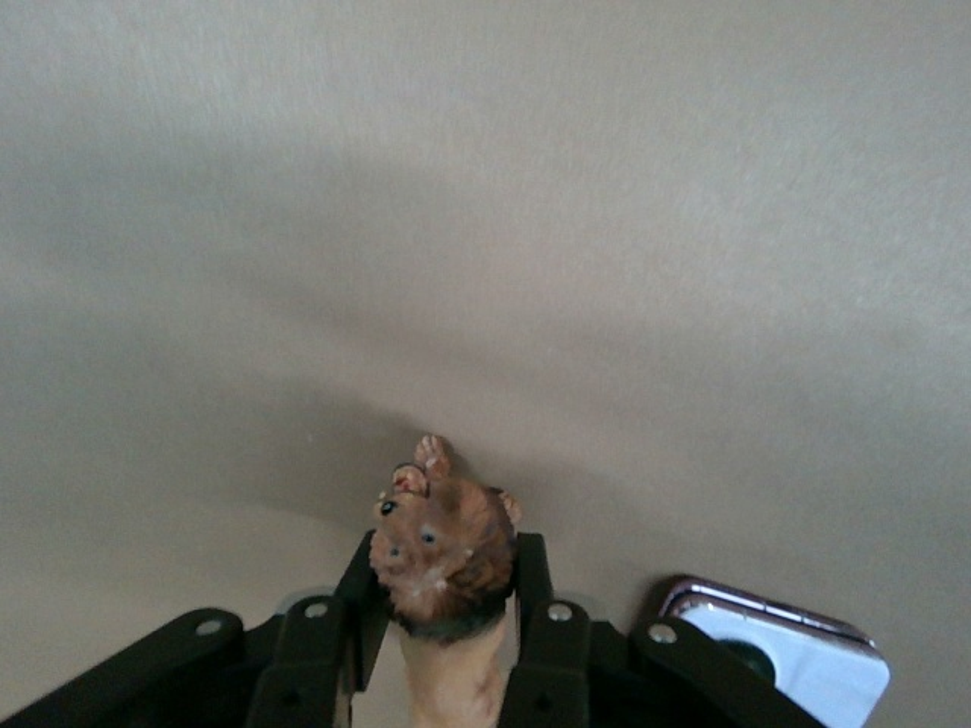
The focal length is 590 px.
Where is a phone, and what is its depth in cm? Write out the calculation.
Location: (817, 658)
Edge pixels: (691, 576), (878, 701)
Apparent size = √((878 - 691)² + (701 - 576)²) = 225 px
Real size ≈ 7.2 cm
Depth = focal length × real size / apparent size = 590 × 7.2 / 225 = 18.9 cm
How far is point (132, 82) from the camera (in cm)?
16.5
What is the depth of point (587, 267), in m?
0.171
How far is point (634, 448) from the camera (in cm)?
18.4
